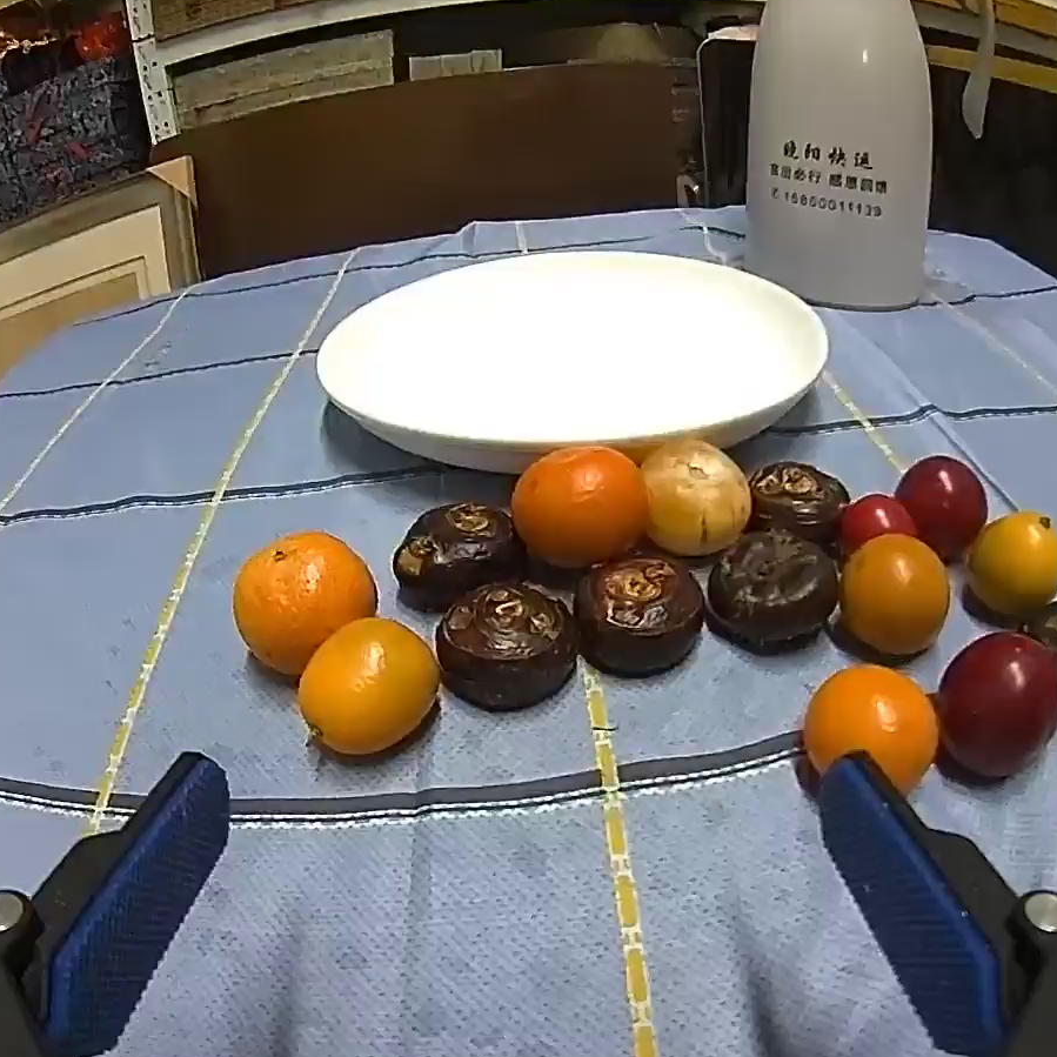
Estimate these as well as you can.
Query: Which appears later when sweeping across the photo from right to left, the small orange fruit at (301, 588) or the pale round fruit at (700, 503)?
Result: the small orange fruit
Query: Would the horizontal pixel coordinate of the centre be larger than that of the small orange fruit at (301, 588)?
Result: yes
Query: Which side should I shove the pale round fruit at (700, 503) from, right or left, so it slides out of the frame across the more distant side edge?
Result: right
